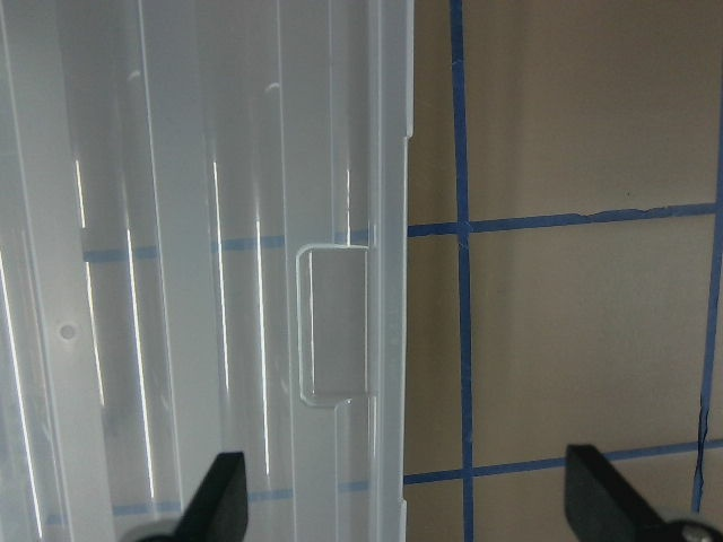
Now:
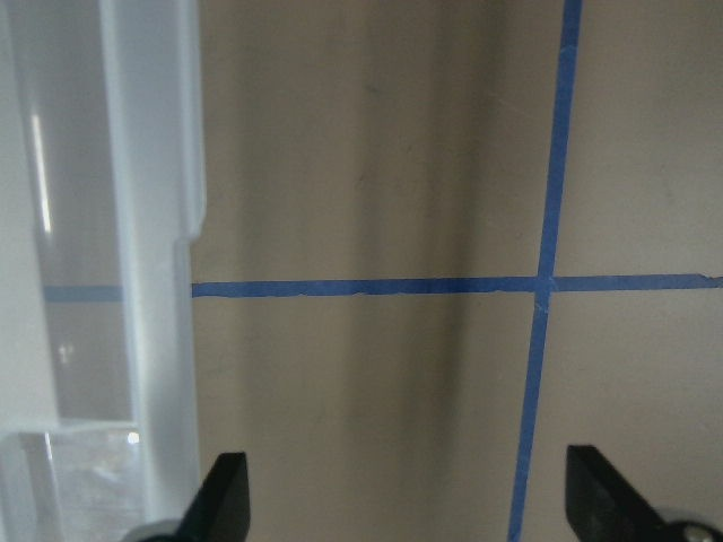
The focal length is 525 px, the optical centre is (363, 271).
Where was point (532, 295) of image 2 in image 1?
[456, 236]
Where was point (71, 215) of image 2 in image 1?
[128, 195]
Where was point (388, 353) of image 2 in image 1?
[355, 286]
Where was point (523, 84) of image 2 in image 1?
[430, 87]
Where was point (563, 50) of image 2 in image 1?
[454, 63]
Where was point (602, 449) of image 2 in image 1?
[525, 355]
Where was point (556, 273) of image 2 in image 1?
[470, 219]
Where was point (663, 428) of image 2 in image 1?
[569, 336]
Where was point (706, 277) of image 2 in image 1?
[580, 215]
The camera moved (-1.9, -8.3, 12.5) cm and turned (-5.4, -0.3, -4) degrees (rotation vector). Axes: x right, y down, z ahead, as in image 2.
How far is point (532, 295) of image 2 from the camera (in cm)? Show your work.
Same point in image 1: (456, 236)
Lens distortion: small
Without the rotation = (456, 236) rotated by (5.4, 0.3, 4) degrees = (464, 193)
Parallax in y = 193 - 295 = -102 px
Pixels from centre = 193 - 271 = -78 px
Depth = (focal length × move down - pixels from centre × move ahead) / parallax = (525 × (-8.3) - (-78) × 12.5) / (-102) = (-4357.5 - (-975)) / (-102) = -3382.5 / (-102) = 33.2 cm
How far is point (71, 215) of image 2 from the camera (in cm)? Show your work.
Same point in image 1: (128, 195)
Lens distortion: small
Without the rotation = (128, 195) rotated by (5.4, 0.3, 4) degrees = (134, 127)
Parallax in y = 127 - 215 = -88 px
Pixels from centre = 127 - 271 = -144 px
Depth = (focal length × move down - pixels from centre × move ahead) / parallax = (525 × (-8.3) - (-144) × 12.5) / (-88) = (-4357.5 - (-1800)) / (-88) = -2557.5 / (-88) = 29.1 cm
